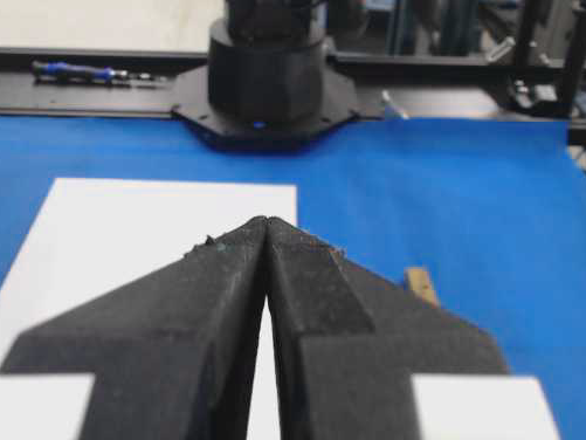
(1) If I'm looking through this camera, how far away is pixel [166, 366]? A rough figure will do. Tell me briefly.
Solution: 60 mm.
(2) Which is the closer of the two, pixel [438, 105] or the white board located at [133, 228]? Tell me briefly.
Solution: The white board located at [133, 228], it seems.
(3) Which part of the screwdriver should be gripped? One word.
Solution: Handle
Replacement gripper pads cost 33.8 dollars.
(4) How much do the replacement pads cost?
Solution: The replacement pads cost 33.8 dollars.
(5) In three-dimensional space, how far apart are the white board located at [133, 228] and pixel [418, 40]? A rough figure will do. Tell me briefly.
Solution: About 1565 mm apart.
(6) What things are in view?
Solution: Dark gripper fingers, blue surface, white panels, screwdriver, black robot base, small tan block.
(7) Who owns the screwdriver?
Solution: Can't tell from the photo.
